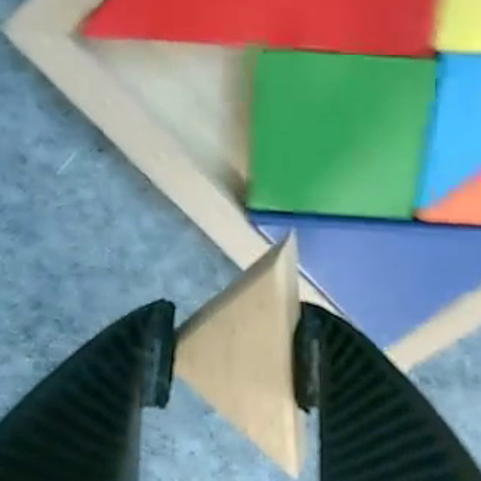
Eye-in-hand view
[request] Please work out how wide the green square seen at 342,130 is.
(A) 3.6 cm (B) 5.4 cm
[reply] (A)
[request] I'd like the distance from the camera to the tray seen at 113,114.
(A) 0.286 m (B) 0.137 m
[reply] (B)
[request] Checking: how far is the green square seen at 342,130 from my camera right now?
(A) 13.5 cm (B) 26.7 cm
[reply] (A)
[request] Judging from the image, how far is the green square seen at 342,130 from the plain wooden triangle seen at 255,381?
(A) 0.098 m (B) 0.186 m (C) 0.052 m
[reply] (C)
